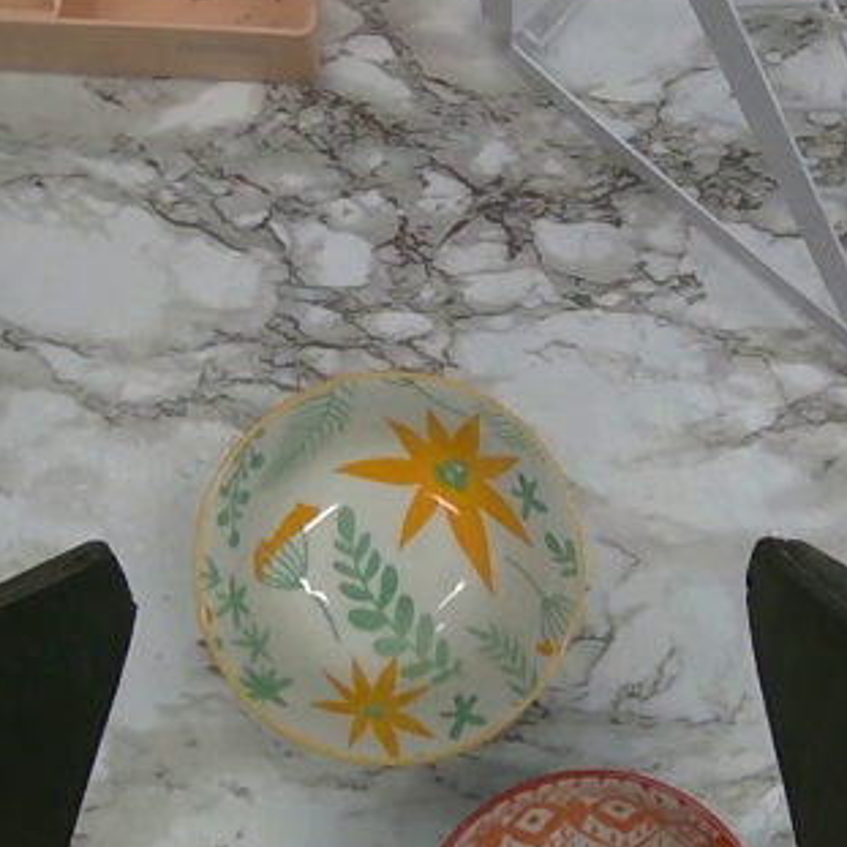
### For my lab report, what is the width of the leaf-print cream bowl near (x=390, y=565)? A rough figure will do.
My estimate is 0.12 metres.

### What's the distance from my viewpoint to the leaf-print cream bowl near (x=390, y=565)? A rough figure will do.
Approximately 0.38 metres.

